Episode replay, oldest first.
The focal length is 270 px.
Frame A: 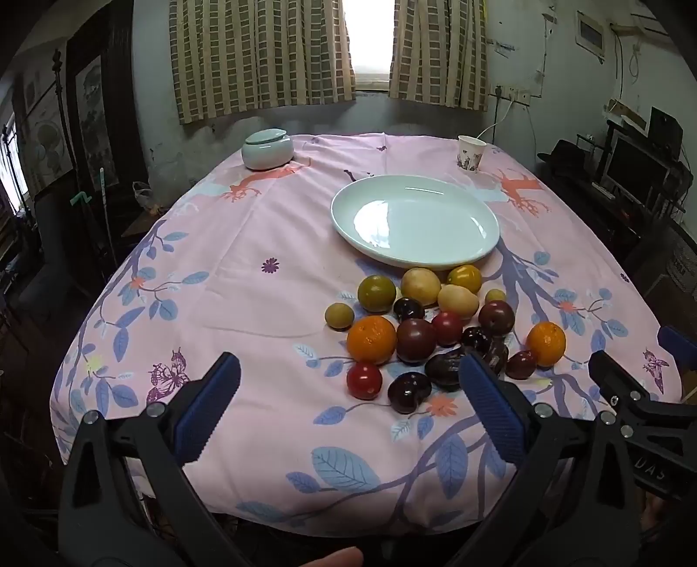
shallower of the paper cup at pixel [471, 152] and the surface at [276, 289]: the surface at [276, 289]
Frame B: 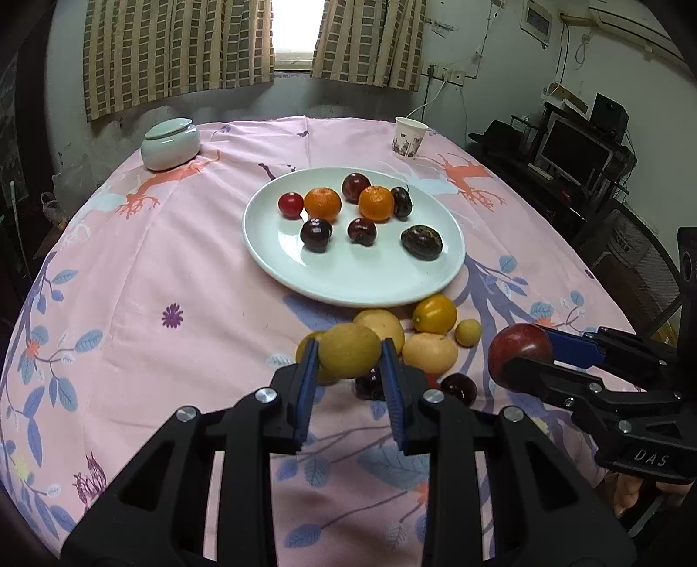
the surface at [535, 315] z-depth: 26.1 centimetres
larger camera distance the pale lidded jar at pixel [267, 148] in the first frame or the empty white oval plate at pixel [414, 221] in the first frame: the pale lidded jar
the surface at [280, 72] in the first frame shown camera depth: 91.3 centimetres
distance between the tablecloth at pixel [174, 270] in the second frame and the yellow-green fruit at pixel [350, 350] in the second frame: 23.8 centimetres
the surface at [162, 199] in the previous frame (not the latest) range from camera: 98.5 centimetres
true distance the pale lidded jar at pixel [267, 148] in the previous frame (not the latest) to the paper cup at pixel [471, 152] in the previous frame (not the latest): 48.9 centimetres
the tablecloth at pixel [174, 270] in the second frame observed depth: 24.9 centimetres
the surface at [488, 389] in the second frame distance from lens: 20.0 centimetres
